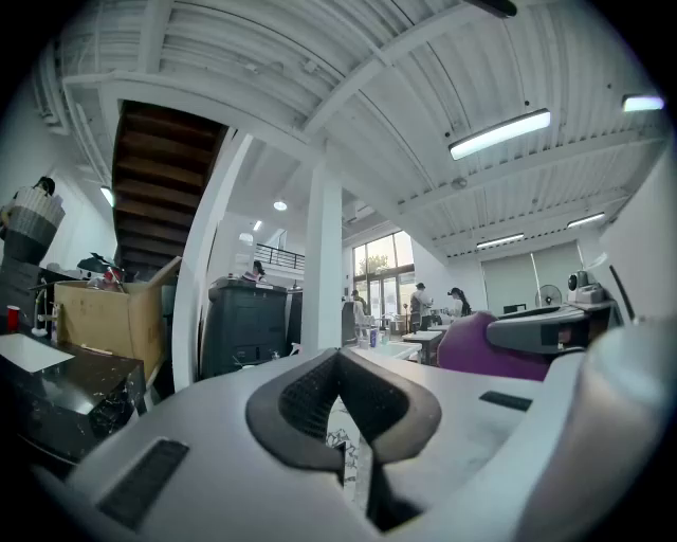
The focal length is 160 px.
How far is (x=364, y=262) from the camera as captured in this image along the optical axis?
6.792m

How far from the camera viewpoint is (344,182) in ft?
5.977

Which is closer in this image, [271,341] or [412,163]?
[271,341]

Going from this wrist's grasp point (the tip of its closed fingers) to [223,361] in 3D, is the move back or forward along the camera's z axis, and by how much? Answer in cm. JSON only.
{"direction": "forward", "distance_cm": 68.7}

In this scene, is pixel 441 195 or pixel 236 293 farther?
pixel 441 195

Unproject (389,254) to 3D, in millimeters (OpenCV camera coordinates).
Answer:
(2102, -655, 6173)

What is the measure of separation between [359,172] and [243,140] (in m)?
1.408

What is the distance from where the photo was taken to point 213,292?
0.918 metres

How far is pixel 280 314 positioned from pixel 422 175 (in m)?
2.441

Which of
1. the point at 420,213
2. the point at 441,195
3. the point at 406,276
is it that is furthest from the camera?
the point at 406,276

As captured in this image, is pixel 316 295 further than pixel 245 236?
No

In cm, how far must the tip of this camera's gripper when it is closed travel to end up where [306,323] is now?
112.5

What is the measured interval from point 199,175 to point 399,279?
6162mm

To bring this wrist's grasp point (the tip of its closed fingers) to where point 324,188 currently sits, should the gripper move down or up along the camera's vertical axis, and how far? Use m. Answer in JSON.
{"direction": "up", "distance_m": 0.774}

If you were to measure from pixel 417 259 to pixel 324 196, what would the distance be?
5304mm

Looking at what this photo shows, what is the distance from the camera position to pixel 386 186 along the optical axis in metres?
2.181

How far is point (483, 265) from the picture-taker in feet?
13.055

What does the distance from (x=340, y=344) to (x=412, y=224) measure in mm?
2695

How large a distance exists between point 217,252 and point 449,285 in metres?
6.008

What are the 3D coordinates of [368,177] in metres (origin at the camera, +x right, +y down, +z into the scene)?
(0.437, -1.296, 2.007)

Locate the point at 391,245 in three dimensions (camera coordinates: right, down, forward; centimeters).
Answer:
(221.8, -105.0, 622.5)

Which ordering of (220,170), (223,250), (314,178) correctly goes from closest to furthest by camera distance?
(220,170) < (314,178) < (223,250)

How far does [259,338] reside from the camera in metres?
0.995

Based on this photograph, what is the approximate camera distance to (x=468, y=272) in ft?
14.020

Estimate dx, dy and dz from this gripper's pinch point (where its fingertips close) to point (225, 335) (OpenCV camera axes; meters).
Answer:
(-0.704, 0.348, 0.737)

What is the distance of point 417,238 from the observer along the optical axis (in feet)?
10.452

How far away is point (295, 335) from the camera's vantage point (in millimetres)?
1387
